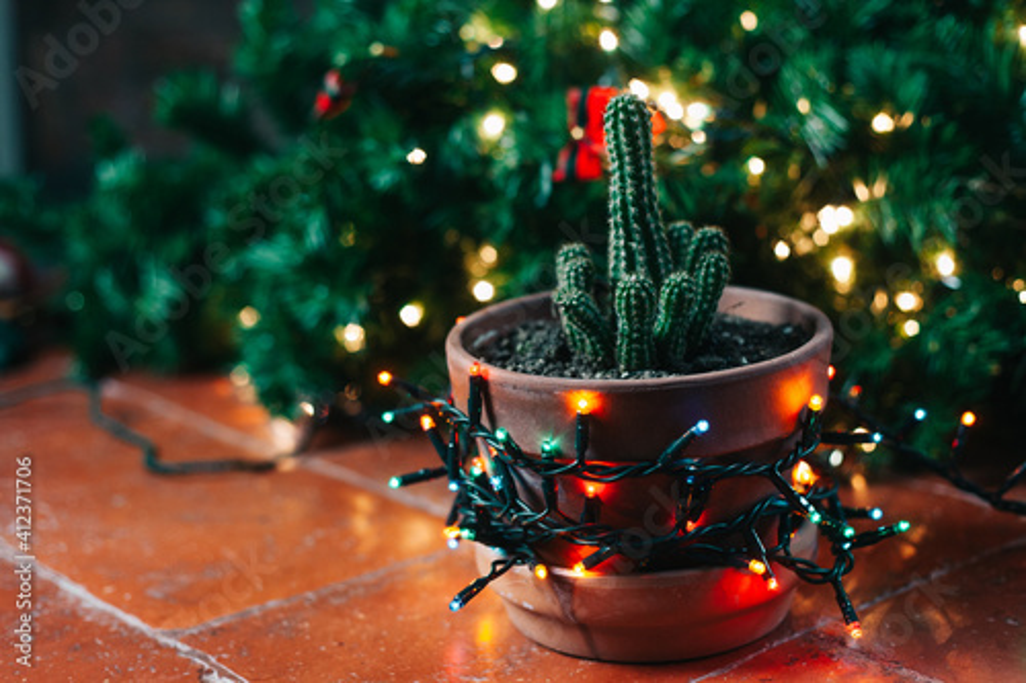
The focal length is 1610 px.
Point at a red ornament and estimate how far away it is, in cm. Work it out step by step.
Location: (589, 134)
Opposite edges: (563, 181), (612, 89)
Apparent size = √((612 - 563)² + (181 - 89)²) = 104 px
Real size ≈ 5.0 cm
Distance from the camera = focal length · real size / apparent size = 1610 · 5.0 / 104 = 77.4 cm
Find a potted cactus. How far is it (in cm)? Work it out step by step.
Location: (637, 448)
Opposite edges: (616, 99), (653, 657)
Apparent size = √((653 - 616)² + (657 - 99)²) = 559 px
Real size ≈ 22.2 cm
Distance from the camera = focal length · real size / apparent size = 1610 · 22.2 / 559 = 63.9 cm
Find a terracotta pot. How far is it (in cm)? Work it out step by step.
Location: (643, 435)
Opposite edges: (589, 653), (729, 288)
Apparent size = √((729 - 589)² + (653 - 288)²) = 391 px
Real size ≈ 15.2 cm
Distance from the camera = focal length · real size / apparent size = 1610 · 15.2 / 391 = 62.6 cm
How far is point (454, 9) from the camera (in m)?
0.89
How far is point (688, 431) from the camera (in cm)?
61.0
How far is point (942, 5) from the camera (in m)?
0.83
